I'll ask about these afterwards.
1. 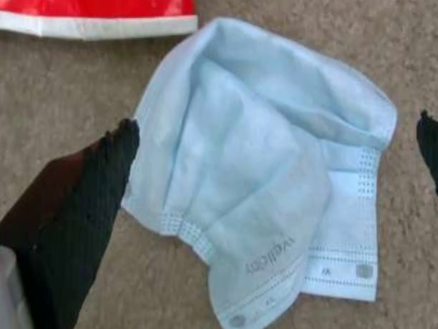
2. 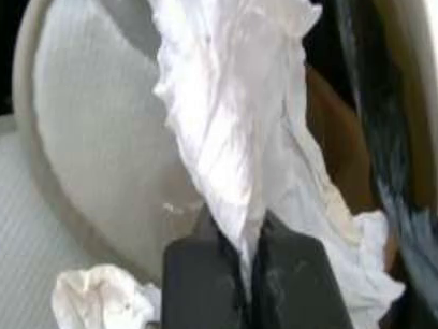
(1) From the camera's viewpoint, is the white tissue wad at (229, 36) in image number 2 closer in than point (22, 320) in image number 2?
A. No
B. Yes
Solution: B.
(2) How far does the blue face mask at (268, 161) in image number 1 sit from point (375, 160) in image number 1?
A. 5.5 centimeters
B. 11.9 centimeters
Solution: A.
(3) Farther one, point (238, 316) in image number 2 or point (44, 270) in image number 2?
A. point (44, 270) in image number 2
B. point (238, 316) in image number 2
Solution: A.
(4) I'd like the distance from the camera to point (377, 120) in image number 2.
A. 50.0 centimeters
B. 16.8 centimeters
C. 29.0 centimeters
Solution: B.
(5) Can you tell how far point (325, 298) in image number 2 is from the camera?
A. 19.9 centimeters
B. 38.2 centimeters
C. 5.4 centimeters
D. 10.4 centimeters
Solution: D.
